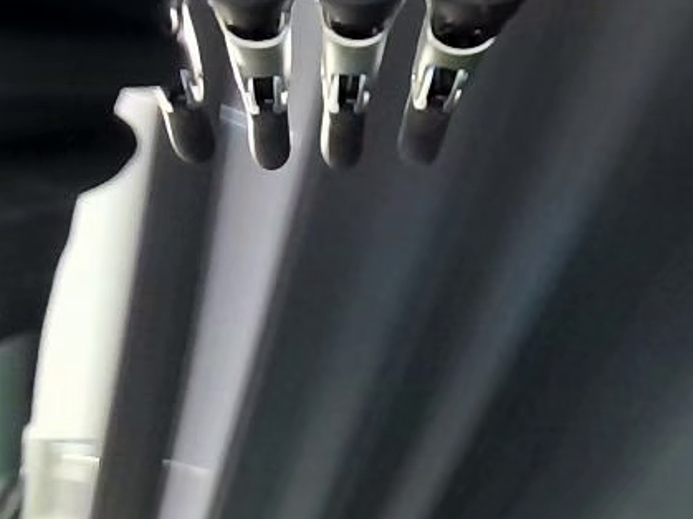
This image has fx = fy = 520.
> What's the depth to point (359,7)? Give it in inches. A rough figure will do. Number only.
4
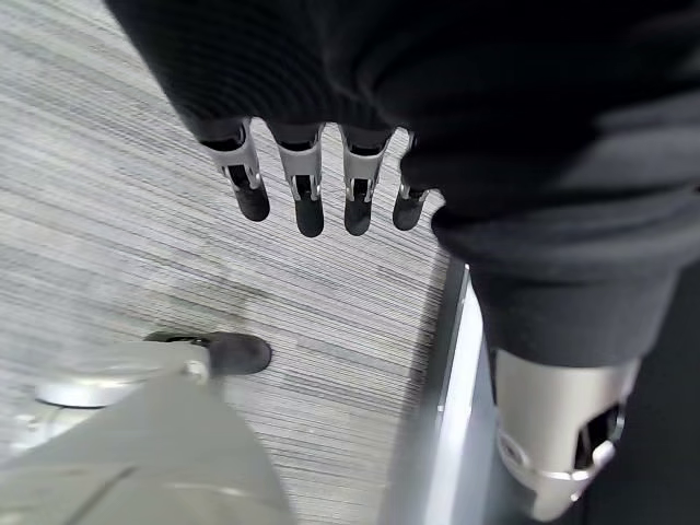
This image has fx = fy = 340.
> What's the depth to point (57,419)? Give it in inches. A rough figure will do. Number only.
7
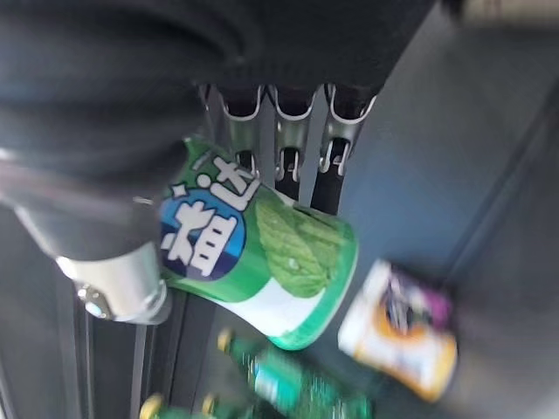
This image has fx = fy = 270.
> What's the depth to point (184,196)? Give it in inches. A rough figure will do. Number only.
4
